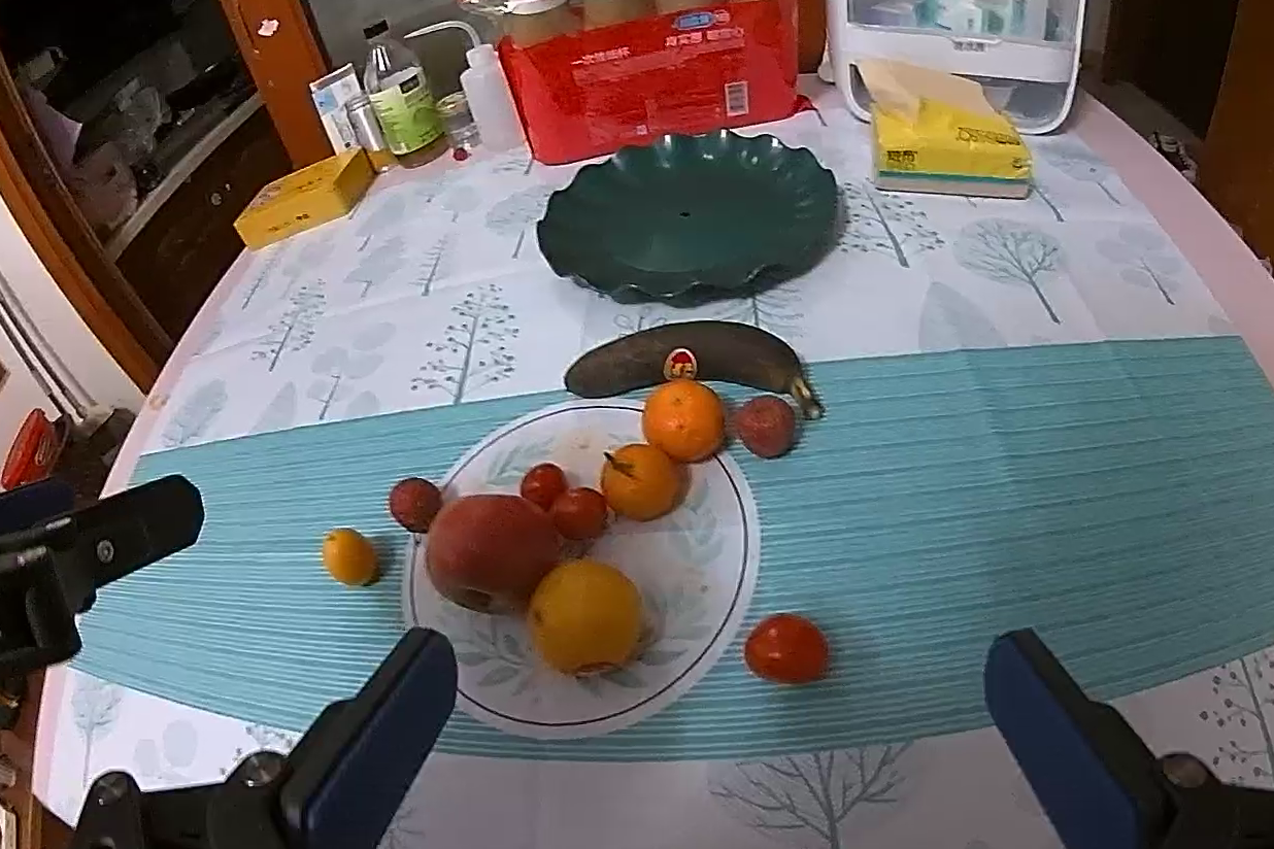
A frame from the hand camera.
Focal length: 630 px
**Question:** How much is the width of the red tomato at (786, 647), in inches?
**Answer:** 1.5in

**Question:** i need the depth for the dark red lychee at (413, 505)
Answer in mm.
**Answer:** 329mm

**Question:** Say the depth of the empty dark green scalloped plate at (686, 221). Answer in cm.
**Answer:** 48.7cm

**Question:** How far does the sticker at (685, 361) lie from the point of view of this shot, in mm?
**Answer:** 370mm

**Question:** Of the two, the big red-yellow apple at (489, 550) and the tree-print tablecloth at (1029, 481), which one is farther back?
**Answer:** the tree-print tablecloth

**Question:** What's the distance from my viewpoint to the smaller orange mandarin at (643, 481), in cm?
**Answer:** 31.3cm

